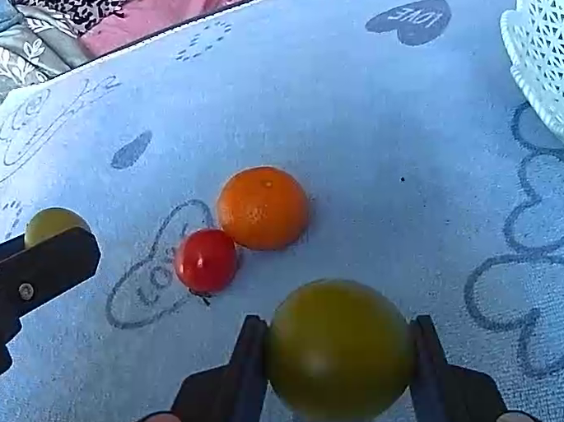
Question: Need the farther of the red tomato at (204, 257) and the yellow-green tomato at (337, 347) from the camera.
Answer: red tomato

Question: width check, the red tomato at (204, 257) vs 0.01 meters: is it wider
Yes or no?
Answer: yes

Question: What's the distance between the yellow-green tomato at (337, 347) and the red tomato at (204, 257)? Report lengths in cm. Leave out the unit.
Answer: 12.4

